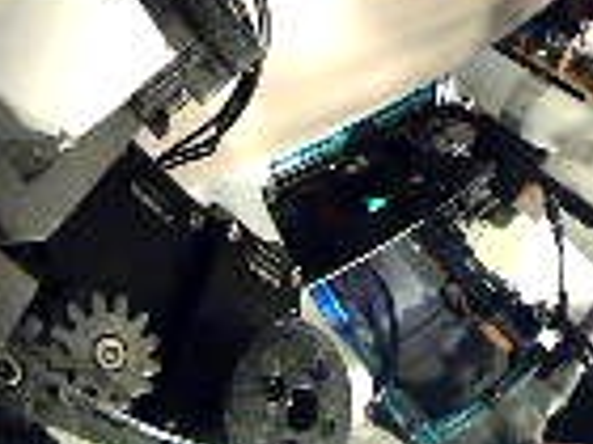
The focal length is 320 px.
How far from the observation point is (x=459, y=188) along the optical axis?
1.697 feet

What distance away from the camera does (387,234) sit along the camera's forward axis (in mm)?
532

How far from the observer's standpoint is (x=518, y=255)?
3.52 m

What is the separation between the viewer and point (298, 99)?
0.848 ft

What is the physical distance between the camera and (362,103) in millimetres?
304

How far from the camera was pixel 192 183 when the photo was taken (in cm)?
29.7

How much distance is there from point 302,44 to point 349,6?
1.83 inches

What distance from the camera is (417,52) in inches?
10.91

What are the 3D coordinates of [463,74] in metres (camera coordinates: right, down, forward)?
(0.278, -0.210, 0.455)

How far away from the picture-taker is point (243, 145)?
28.0 centimetres

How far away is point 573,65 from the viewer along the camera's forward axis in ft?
6.36

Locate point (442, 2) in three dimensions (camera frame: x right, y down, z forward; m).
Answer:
(0.142, -0.185, 0.233)

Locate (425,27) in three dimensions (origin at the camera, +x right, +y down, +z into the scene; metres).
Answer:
(0.127, -0.168, 0.252)
